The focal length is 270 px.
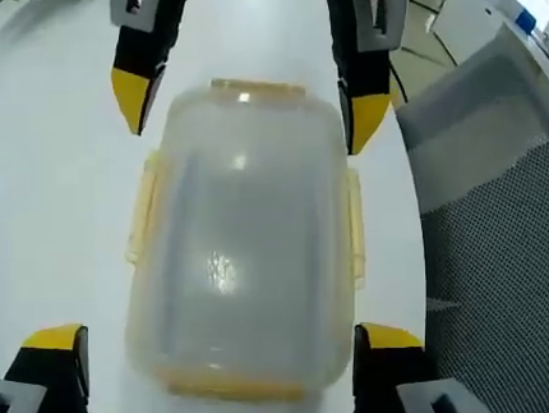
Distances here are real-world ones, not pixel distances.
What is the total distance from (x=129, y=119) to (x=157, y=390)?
181 millimetres

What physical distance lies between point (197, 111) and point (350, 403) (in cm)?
27.8

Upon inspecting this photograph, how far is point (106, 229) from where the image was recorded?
183 millimetres

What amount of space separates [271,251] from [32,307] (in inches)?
8.23

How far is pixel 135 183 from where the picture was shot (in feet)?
0.659

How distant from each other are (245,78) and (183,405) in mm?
299

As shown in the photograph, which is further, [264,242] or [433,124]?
[433,124]

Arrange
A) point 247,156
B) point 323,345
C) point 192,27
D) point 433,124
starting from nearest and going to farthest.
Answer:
point 323,345
point 247,156
point 433,124
point 192,27

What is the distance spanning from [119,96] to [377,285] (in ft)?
0.711

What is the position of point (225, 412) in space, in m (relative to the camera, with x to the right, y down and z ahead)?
(-0.029, 0.146, 0.149)

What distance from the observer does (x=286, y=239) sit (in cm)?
19.8

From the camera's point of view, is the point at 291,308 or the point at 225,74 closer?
the point at 291,308

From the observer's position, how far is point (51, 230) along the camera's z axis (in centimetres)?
17.4

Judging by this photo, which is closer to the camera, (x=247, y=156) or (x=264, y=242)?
(x=264, y=242)

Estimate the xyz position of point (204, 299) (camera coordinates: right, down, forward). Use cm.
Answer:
(-4.6, 6.4, 17.3)

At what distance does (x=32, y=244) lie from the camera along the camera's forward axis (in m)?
0.165

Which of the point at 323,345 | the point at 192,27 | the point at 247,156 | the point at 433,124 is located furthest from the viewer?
the point at 192,27

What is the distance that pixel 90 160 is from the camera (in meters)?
0.203

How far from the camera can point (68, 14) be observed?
30.1 centimetres

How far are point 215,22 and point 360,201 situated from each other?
0.294 m

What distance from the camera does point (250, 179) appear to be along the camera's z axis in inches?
8.26

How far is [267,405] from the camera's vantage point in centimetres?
15.4

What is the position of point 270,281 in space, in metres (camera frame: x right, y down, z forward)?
(-0.002, 0.053, 0.185)
